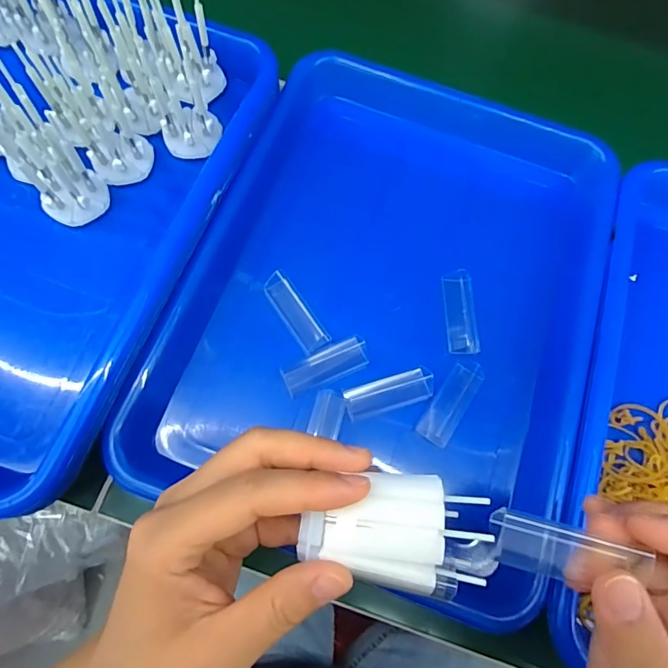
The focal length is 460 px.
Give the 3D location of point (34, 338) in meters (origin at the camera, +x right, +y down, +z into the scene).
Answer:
(-0.173, 0.002, 0.267)

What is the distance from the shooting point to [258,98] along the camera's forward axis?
31.4 centimetres

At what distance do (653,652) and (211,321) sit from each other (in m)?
0.259

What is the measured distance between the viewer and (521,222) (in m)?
0.333

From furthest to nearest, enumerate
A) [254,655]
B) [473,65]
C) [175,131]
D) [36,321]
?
1. [473,65]
2. [175,131]
3. [36,321]
4. [254,655]

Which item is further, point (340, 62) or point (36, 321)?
point (340, 62)

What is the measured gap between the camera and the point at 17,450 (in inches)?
9.65

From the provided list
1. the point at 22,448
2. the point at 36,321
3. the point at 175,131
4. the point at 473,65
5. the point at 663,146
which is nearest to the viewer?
the point at 22,448

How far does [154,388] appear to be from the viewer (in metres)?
0.268

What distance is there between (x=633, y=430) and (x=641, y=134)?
4.347 ft

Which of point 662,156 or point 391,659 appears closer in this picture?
point 391,659

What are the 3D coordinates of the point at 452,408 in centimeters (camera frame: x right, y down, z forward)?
(7.3, 4.6, 28.7)

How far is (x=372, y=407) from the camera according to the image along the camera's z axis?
0.937 feet

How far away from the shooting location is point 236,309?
11.89 inches

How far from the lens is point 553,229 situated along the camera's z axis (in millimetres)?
326

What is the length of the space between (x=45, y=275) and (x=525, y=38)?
5.350ft

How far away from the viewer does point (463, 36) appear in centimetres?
157.1

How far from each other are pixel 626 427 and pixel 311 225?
0.242 m

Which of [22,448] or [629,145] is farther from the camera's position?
[629,145]

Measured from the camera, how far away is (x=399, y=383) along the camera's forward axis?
0.956 feet

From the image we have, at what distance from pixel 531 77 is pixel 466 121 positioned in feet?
4.538

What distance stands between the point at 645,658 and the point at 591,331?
0.594 feet

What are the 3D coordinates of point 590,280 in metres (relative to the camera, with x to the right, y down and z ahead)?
(0.165, -0.034, 0.298)
